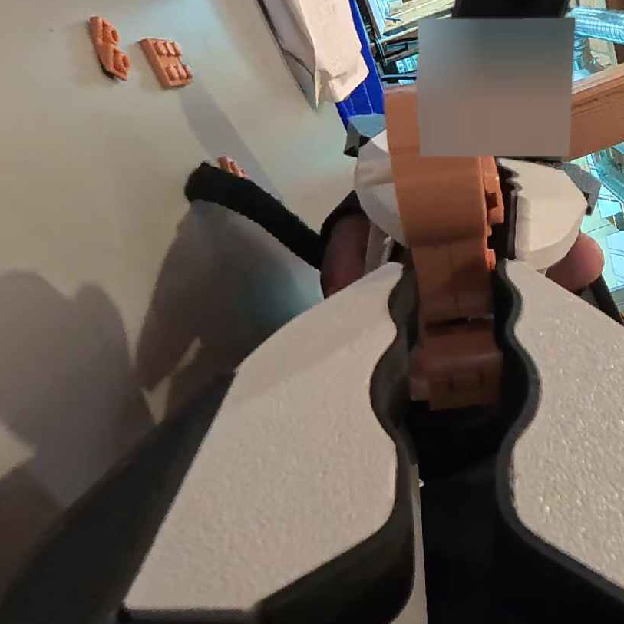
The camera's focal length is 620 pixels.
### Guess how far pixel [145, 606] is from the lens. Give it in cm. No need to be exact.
approximately 7 cm

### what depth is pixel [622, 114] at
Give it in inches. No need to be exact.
approximately 64 in

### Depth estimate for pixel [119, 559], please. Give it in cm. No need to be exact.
approximately 7 cm

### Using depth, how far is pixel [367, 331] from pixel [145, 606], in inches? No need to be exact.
approximately 2 in

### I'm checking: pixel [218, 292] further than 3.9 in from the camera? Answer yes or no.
yes

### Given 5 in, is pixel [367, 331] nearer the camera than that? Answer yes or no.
yes

